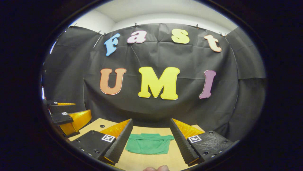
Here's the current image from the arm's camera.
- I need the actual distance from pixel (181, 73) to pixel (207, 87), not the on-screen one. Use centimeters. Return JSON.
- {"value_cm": 29.6}
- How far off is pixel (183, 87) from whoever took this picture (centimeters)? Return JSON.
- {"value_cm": 61.7}
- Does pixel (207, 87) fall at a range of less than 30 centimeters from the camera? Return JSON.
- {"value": false}
